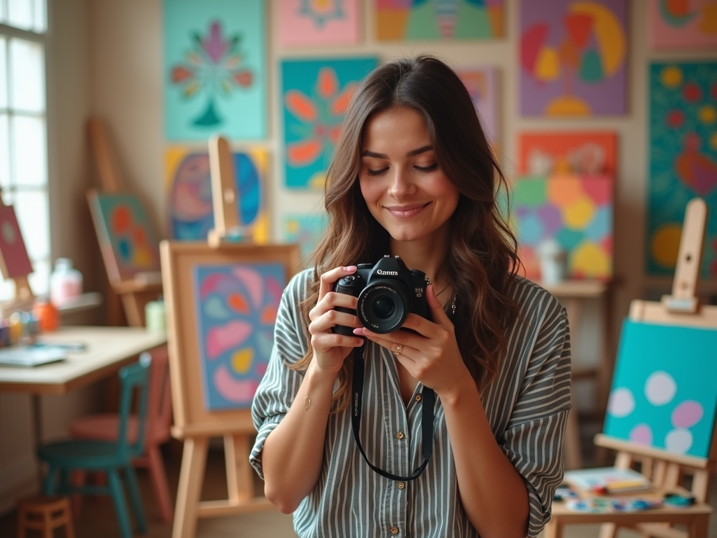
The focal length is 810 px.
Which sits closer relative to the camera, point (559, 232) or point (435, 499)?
point (435, 499)

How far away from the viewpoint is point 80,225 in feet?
13.8

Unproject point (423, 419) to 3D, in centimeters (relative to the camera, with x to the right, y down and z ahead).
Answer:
(11, 25, 133)

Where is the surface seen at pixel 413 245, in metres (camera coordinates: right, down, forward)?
(0.10, -0.04, 1.44)

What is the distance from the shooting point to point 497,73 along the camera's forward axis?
4.14 metres

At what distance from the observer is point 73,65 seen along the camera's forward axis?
165 inches

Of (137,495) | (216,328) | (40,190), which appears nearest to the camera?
(216,328)

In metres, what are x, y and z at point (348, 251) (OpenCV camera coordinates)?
(-0.02, -0.03, 1.45)

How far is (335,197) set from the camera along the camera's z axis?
1.41 meters

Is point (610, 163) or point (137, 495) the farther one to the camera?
point (610, 163)

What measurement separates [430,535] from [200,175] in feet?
10.8

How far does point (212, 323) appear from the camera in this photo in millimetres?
2695

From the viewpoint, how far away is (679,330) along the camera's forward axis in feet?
8.25

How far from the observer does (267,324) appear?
9.07ft

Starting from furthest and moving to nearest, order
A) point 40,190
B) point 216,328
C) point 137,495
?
point 40,190
point 137,495
point 216,328

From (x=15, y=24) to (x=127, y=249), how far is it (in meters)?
1.17

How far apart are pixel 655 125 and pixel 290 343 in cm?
320

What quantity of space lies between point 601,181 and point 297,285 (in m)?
2.82

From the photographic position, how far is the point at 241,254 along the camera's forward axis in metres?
2.77

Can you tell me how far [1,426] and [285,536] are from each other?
1.30m

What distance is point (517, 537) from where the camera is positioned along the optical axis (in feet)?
4.38

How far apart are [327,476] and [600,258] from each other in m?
2.86

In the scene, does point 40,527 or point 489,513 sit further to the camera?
point 40,527
